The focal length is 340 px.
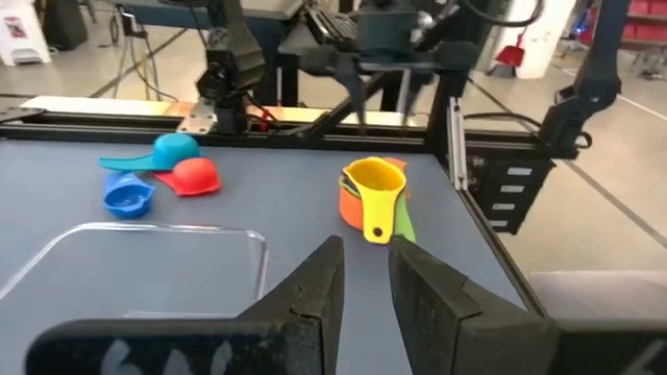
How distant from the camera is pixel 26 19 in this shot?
9.930 ft

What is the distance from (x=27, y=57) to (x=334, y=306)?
4.423 m

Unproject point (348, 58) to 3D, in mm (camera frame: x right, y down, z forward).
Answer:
(13, -142, 363)

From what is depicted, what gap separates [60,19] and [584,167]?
4876 mm

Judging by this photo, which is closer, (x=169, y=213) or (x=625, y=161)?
(x=169, y=213)

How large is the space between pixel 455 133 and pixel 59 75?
377.1 cm

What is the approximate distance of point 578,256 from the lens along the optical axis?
5.264 feet

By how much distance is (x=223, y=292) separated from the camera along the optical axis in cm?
33.2

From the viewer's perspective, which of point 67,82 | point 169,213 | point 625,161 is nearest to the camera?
point 169,213

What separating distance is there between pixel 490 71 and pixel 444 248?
13.052 feet

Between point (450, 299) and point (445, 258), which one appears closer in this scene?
point (450, 299)

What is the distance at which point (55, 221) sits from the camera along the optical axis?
39.2 centimetres

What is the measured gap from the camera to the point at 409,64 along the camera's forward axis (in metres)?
0.359

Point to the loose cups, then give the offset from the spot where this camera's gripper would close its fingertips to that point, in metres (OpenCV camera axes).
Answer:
(194, 177), offset (-0.198, -0.036, 0.337)

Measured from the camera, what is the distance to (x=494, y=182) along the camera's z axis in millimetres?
638

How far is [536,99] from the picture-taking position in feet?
10.836

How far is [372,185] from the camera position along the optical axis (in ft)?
1.344

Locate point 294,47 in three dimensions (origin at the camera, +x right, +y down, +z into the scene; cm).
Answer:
(-11.2, -38.1, 89.4)
